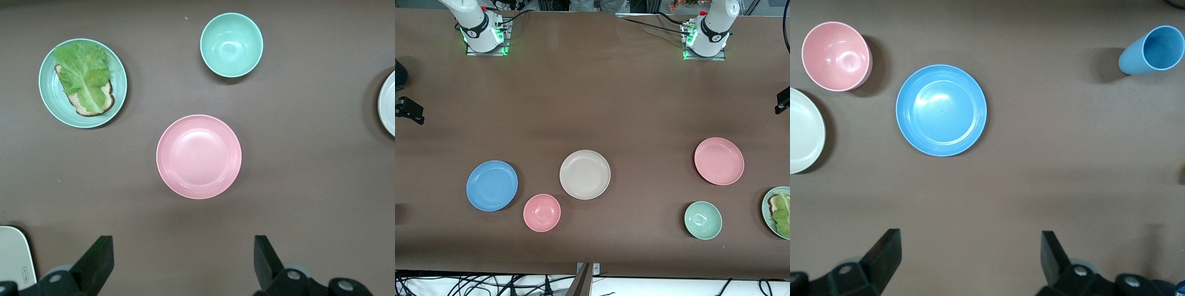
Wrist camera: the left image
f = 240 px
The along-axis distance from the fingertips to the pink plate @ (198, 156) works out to 41.4 cm.
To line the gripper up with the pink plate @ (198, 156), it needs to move 0.9 cm to the right.
